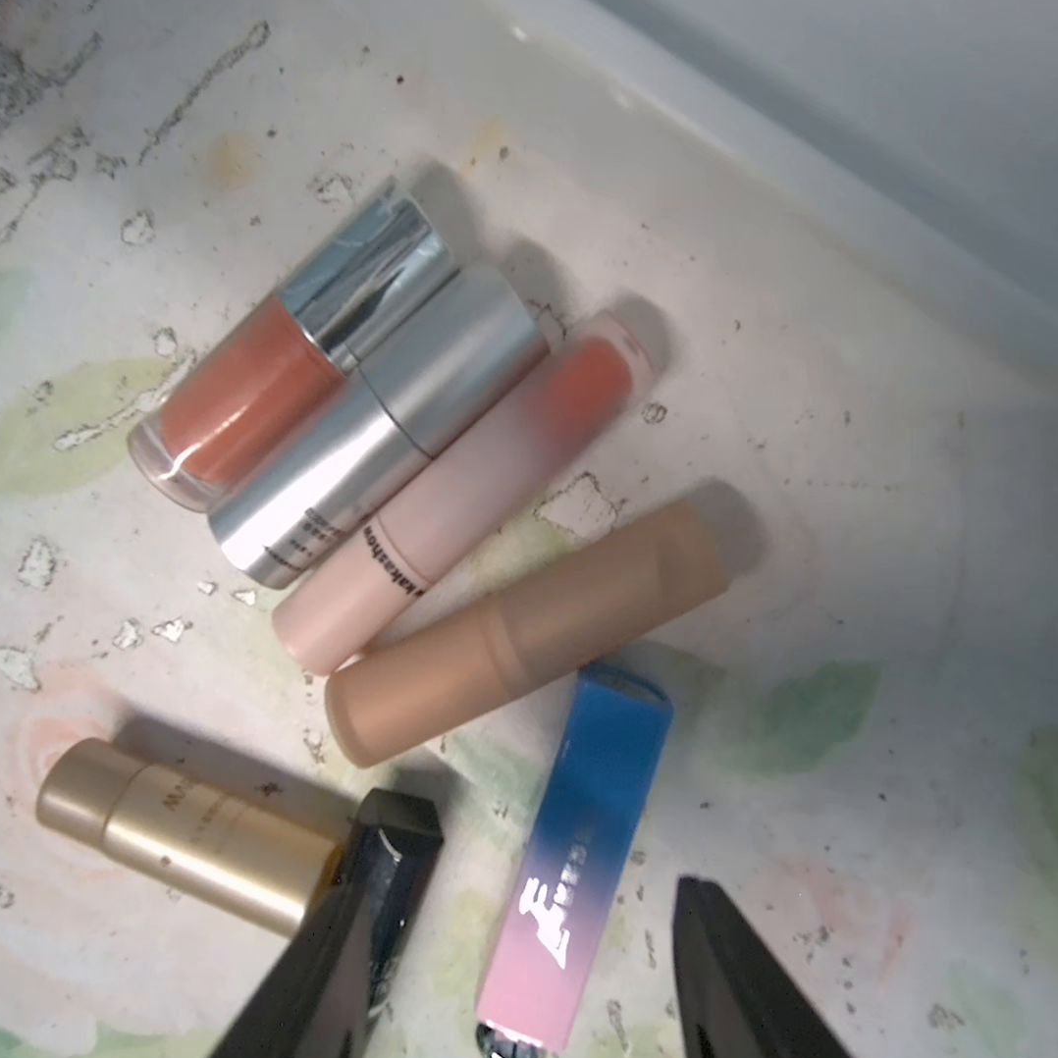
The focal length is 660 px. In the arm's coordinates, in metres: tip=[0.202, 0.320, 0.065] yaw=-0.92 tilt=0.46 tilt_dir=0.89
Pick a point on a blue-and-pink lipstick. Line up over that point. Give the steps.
Blue-and-pink lipstick: pixel (585, 842)
Going straight down, the gripper lands at: (529, 809)
Gap right in the picture ~ 0.011 m
Gap up in the picture ~ -0.006 m
Picture right, in the arm's axes = (cos(yaw), sin(yaw)) = (cos(-0.92), sin(-0.92)) = (0.606, -0.796)
Picture up, in the arm's axes = (-sin(yaw), cos(yaw)) = (0.796, 0.606)
Move = gap right * picture right + gap up * picture up = 0.011 * (0.606, -0.796) + (-0.006) * (0.796, 0.606) = (0.002, -0.012) m
Target = tip + move = (0.202, 0.320) + (0.002, -0.012) = (0.204, 0.308) m
Length of the move = sqrt(0.002**2 + (-0.012)**2) = 0.012 m
Lined up before the move (within 0.02 m)? 0.012 < 0.02, so yes
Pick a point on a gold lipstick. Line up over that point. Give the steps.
Gold lipstick: pixel (186, 833)
Going straight down, the gripper lands at: (529, 809)
Gap right in the picture ~ -0.073 m
Gap up in the picture ~ -0.011 m
Picture right, in the arm's axes = (cos(yaw), sin(yaw)) = (cos(-0.92), sin(-0.92)) = (0.606, -0.796)
Picture up, in the arm's axes = (-sin(yaw), cos(yaw)) = (0.796, 0.606)
Move = gap right * picture right + gap up * picture up = -0.073 * (0.606, -0.796) + (-0.011) * (0.796, 0.606) = (-0.053, 0.051) m
Target = tip + move = (0.202, 0.320) + (-0.053, 0.051) = (0.149, 0.371) m
Length of the move = sqrt((-0.053)**2 + 0.051**2) = 0.074 m
Lined up before the move (within 0.02 m)? 0.074 >= 0.02, so no
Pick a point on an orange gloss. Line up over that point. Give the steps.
Orange gloss: pixel (289, 374)
Going straight down, the gripper lands at: (529, 809)
Gap right in the picture ~ -0.049 m
Gap up in the picture ~ 0.079 m
Picture right, in the arm's axes = (cos(yaw), sin(yaw)) = (cos(-0.92), sin(-0.92)) = (0.606, -0.796)
Picture up, in the arm's axes = (-sin(yaw), cos(yaw)) = (0.796, 0.606)
Move = gap right * picture right + gap up * picture up = -0.049 * (0.606, -0.796) + 0.079 * (0.796, 0.606) = (0.033, 0.087) m
Target = tip + move = (0.202, 0.320) + (0.033, 0.087) = (0.235, 0.407) m
Length of the move = sqrt(0.033**2 + 0.087**2) = 0.093 m
Lined up before the move (within 0.02 m)? 0.093 >= 0.02, so no
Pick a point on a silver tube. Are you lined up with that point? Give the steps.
Silver tube: pixel (378, 426)
Going straight down, the gripper lands at: (529, 809)
Gap right in the picture ~ -0.030 m
Gap up in the picture ~ 0.069 m
Picture right, in the arm's axes = (cos(yaw), sin(yaw)) = (cos(-0.92), sin(-0.92)) = (0.606, -0.796)
Picture up, in the arm's axes = (-sin(yaw), cos(yaw)) = (0.796, 0.606)
Move = gap right * picture right + gap up * picture up = -0.030 * (0.606, -0.796) + 0.069 * (0.796, 0.606) = (0.037, 0.066) m
Target = tip + move = (0.202, 0.320) + (0.037, 0.066) = (0.239, 0.386) m
Length of the move = sqrt(0.037**2 + 0.066**2) = 0.076 m
Lined up (within 0.02 m)? 0.076 >= 0.02, so no
